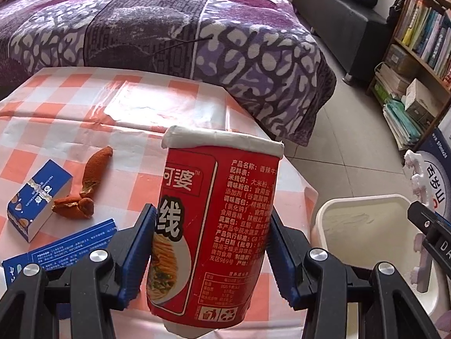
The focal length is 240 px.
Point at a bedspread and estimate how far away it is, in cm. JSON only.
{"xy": [144, 32], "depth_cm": 45.0}
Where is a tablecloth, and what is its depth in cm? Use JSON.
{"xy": [18, 134], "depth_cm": 31.2}
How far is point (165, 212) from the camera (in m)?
0.094
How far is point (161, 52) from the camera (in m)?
0.465
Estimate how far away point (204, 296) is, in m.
0.085
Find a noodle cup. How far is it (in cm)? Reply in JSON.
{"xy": [214, 235], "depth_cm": 8.8}
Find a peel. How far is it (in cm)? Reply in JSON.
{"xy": [92, 177], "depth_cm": 27.2}
